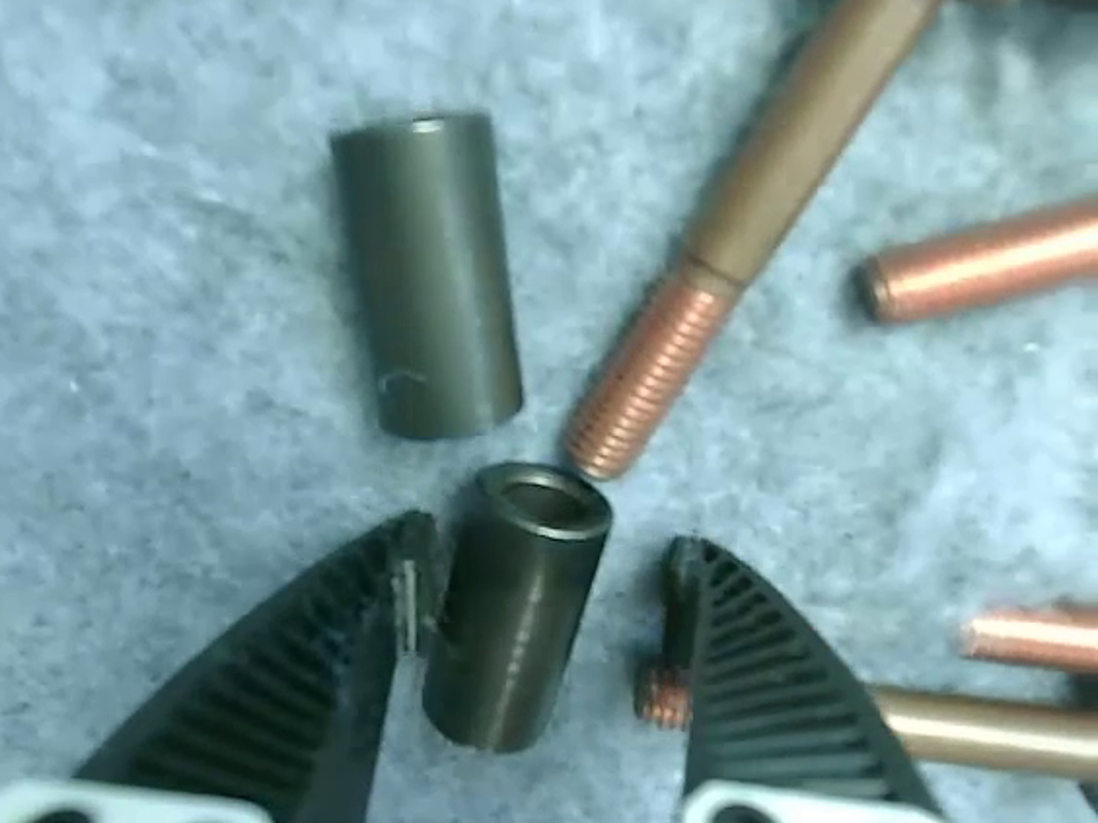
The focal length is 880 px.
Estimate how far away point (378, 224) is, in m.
0.092
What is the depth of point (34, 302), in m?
0.110
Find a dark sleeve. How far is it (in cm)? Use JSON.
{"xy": [514, 609], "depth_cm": 10.7}
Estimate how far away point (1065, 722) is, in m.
0.120
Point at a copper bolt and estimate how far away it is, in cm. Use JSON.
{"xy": [789, 178], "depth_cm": 9.4}
